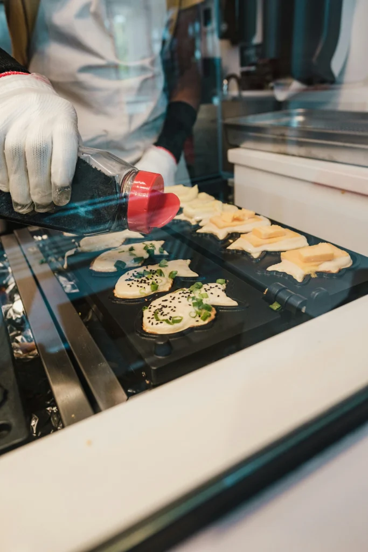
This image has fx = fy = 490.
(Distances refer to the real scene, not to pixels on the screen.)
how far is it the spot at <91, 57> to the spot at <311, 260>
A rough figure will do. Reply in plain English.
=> The 3D distance between the spot at <91, 57> and the spot at <311, 260> comes to 53 cm.
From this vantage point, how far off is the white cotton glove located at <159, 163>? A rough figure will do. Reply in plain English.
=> In this image, the depth of the white cotton glove located at <159, 163> is roughly 97 cm.
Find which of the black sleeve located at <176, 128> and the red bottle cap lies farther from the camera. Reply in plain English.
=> Of the two, the black sleeve located at <176, 128> and the red bottle cap, the farther is the black sleeve.
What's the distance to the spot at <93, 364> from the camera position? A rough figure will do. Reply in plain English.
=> The camera is separated from the spot at <93, 364> by 59 cm.
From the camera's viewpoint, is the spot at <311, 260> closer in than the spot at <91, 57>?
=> Yes.
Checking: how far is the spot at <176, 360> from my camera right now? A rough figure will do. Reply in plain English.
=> The depth of the spot at <176, 360> is 58 cm.
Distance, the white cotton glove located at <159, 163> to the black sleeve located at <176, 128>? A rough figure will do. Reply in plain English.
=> The estimated distance from the black sleeve located at <176, 128> to the white cotton glove located at <159, 163> is 15 cm.
